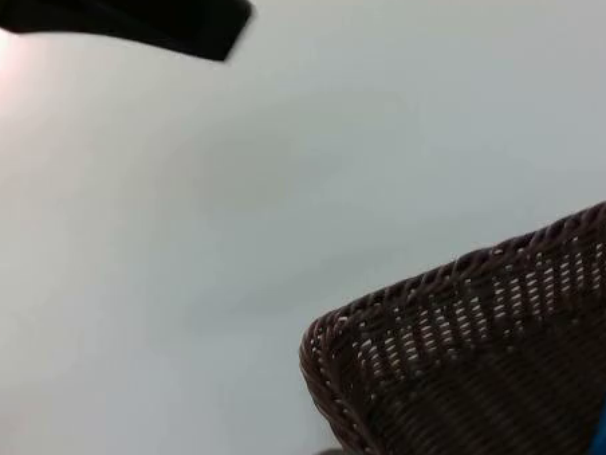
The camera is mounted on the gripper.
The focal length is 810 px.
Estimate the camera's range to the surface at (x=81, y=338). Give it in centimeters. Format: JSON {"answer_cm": 53.0}
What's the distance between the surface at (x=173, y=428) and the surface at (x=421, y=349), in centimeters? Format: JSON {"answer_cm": 15.7}
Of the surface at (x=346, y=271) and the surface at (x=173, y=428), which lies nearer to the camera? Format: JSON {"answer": "surface at (x=173, y=428)"}
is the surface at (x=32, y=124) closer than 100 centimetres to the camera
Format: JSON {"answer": true}
